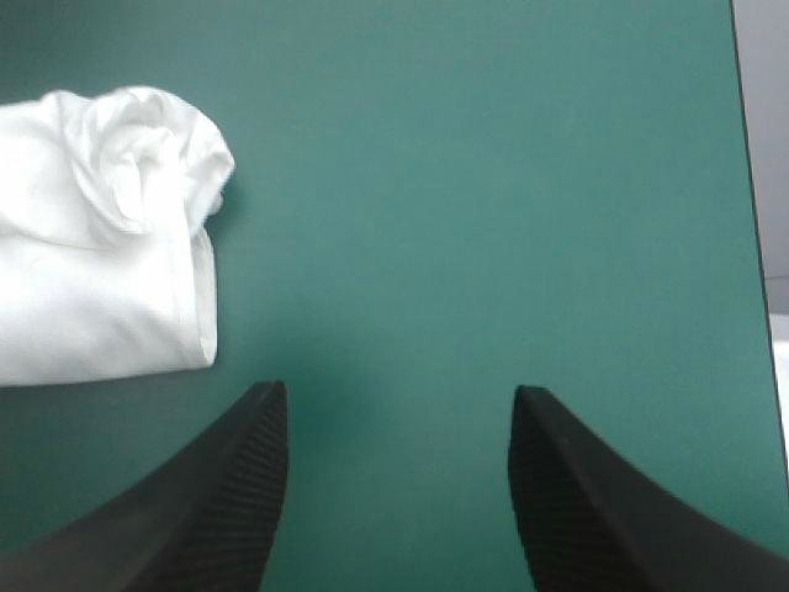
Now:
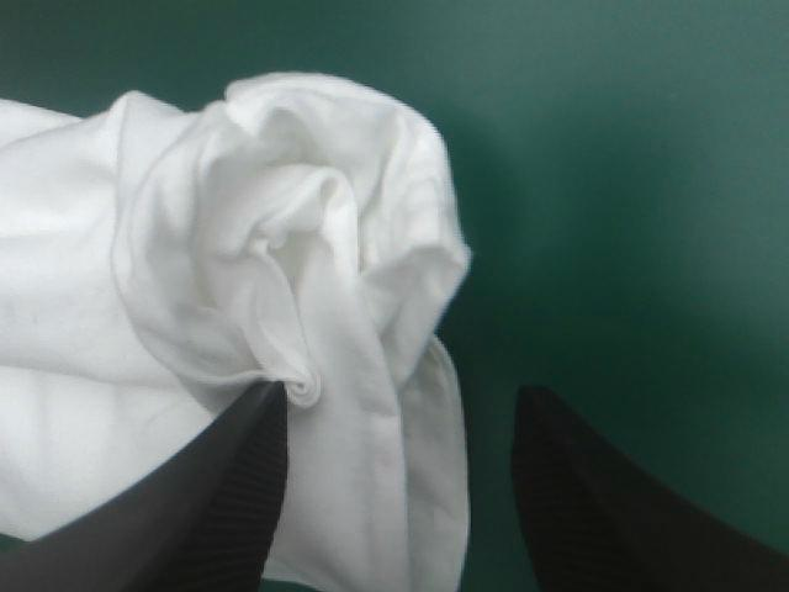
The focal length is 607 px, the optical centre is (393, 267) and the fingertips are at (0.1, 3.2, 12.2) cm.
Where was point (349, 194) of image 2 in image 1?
[174, 141]
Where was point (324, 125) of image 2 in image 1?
[171, 106]
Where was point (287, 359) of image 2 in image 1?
[135, 211]
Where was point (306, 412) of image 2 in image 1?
[138, 242]
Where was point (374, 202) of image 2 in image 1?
[185, 150]
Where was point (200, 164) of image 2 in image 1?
[119, 107]
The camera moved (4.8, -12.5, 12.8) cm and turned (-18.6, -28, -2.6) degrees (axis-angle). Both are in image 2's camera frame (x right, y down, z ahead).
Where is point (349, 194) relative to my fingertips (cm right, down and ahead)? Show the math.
Same point in image 1: (174, 141)
Lens distortion: small
Corrected for the turn = (174, 141) rotated by (18.6, 28, 2.6) degrees = (486, -82)
Parallax in y = -82 − 194 = -276 px
Pixels from centre = -82 − 267 = -349 px
Depth = (focal length × move down − pixels from centre × move ahead) ÷ parallax = (607 × (-12.5) − (-349) × 12.8) ÷ (-276) = (-7587.5 − (-4467.2)) ÷ (-276) = -3120.3 ÷ (-276) = 11.3 cm
Right of the camera = (x − centre x) × depth ÷ focal length = (349 − 393) × 11.3 ÷ 607 = -0.8 cm
Down from the camera = (y − centre y) × depth ÷ focal length = (194 − 267) × 11.3 ÷ 607 = -1.4 cm
Offset = (right, down, depth) − fingertips = (-0.8, -1.4, 11.3) − (0.1, 3.2, 12.2) = (-0.9, -4.6, -0.9) cm
Is that point where the fingertips would close? no
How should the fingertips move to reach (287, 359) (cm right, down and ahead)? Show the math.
Same point in image 1: (135, 211)
Lens distortion: small
Corrected for the turn = (135, 211) rotated by (18.6, 28, 2.6) degrees = (448, 3)
Parallax in y = 3 − 359 = -356 px
Pixels from centre = 3 − 267 = -264 px
Depth = (focal length × move down − pixels from centre × move ahead) ÷ parallax = (607 × (-12.5) − (-264) × 12.8) ÷ (-356) = (-7587.5 − (-3379.2)) ÷ (-356) = -4208.3 ÷ (-356) = 11.8 cm
Right of the camera = (x − centre x) × depth ÷ focal length = (287 − 393) × 11.8 ÷ 607 = -2.1 cm
Down from the camera = (y − centre y) × depth ÷ focal length = (359 − 267) × 11.8 ÷ 607 = 1.8 cm
Offset = (right, down, depth) − fingertips = (-2.1, 1.8, 11.8) − (0.1, 3.2, 12.2) = (-2.2, -1.4, -0.4) cm
Is that point where the fingertips would close? maybe
